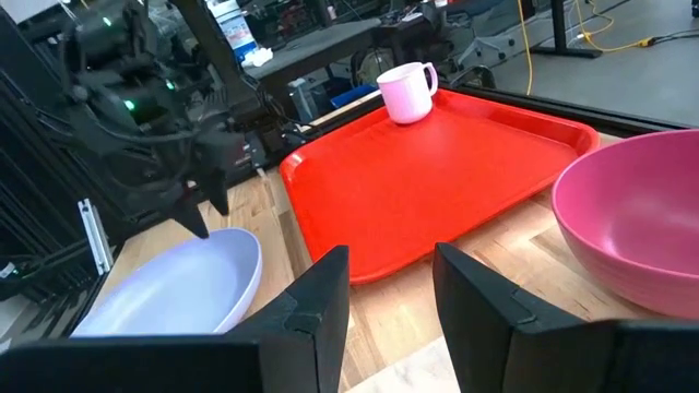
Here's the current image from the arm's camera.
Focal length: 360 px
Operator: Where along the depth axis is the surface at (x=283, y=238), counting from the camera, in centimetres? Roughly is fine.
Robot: 50 cm
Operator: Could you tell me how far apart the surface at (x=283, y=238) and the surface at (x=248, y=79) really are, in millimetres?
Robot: 356 mm
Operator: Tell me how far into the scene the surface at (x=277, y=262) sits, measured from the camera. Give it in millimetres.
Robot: 450 mm
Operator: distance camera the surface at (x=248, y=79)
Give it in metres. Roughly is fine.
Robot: 0.68 m
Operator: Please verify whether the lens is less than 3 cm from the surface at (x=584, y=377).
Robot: no
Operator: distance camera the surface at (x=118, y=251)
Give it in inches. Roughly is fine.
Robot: 26 in
